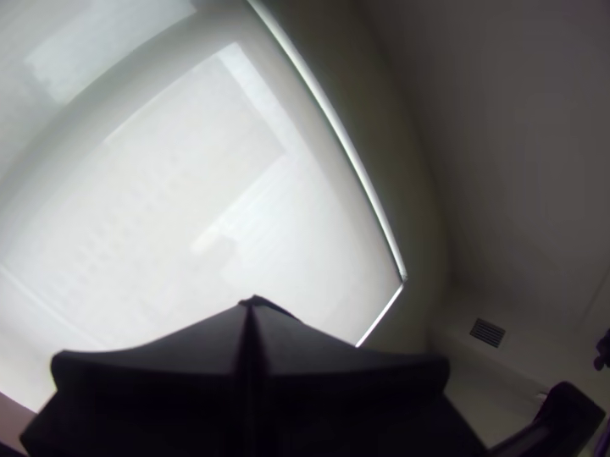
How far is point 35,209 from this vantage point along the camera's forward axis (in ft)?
1.488

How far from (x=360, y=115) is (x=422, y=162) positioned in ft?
1.427

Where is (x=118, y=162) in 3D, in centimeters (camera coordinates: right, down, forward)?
(-42.8, -15.9, 56.9)

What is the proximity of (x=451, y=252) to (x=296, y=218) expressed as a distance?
3.771ft

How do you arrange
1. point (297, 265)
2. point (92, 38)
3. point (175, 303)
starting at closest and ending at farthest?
point (92, 38) → point (175, 303) → point (297, 265)

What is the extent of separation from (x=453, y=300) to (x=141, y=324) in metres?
1.862

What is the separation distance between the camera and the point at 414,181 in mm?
1204

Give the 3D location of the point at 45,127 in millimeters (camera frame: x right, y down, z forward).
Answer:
(-570, -242, 435)

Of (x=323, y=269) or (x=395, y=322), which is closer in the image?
(x=323, y=269)

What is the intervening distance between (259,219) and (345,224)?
33.9 cm

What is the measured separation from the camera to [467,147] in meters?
1.035

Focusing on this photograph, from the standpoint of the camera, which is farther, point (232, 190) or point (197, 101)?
point (232, 190)

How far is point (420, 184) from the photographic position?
1.236 metres

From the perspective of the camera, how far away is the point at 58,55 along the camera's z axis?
407 millimetres

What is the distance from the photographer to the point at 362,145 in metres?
0.980

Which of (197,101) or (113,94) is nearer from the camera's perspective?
(113,94)

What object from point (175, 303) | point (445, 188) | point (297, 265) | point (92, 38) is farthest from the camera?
point (445, 188)

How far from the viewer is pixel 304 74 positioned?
79.1cm

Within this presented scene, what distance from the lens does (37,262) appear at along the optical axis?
47.3 cm

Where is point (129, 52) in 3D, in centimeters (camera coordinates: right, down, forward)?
(-39.8, -43.8, 51.6)

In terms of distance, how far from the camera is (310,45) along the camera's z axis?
2.555 ft

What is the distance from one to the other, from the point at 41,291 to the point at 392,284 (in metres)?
1.329

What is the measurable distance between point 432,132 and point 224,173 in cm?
88.3
